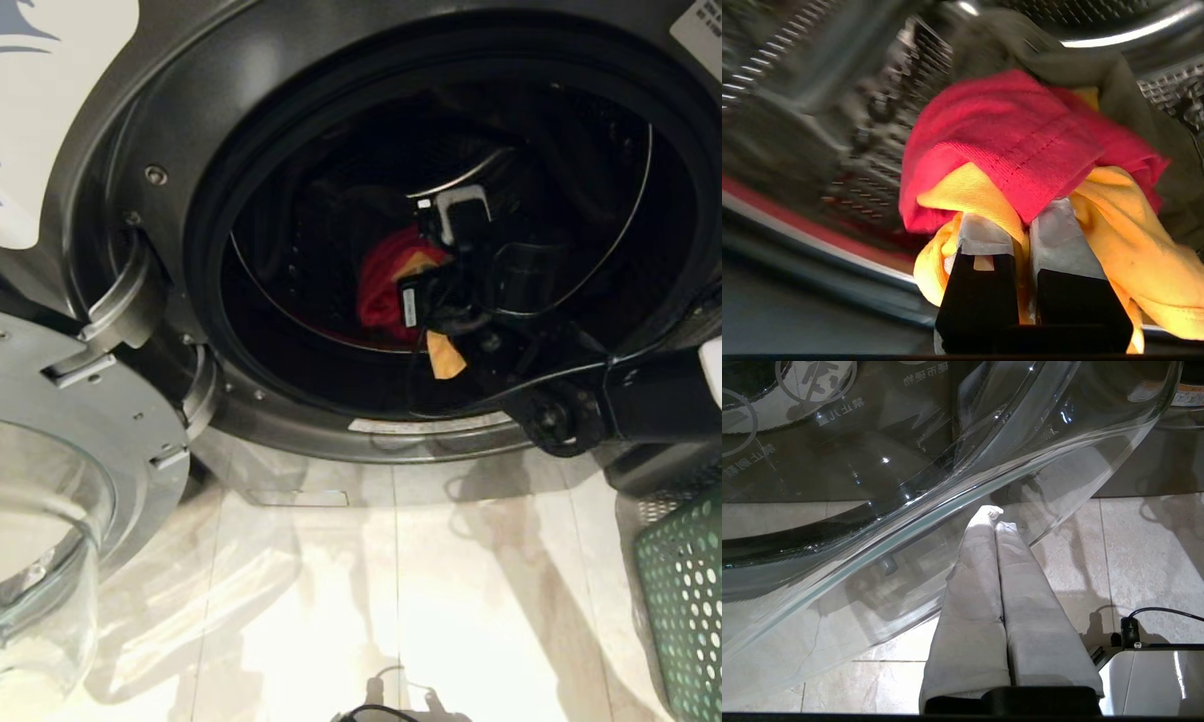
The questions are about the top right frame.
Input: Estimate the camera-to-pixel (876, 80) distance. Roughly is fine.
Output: 36 centimeters
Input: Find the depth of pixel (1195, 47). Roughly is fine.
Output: 36 centimeters
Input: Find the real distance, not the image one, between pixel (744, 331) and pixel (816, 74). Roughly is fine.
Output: 23 centimeters
